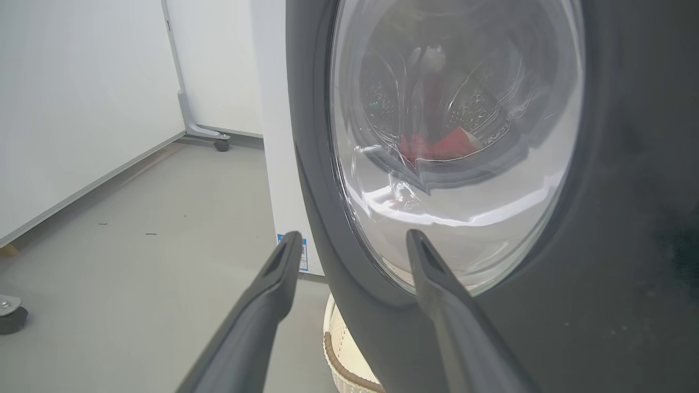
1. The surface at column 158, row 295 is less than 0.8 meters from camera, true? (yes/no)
yes
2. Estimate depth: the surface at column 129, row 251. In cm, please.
I'd say 50.8 centimeters.
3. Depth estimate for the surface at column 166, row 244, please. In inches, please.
The surface at column 166, row 244 sits about 21.5 inches away.
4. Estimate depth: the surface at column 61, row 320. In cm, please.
It's about 38.7 centimeters away.
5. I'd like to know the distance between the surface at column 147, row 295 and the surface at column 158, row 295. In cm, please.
About 1.7 centimeters apart.
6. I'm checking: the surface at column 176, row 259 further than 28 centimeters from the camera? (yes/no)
yes
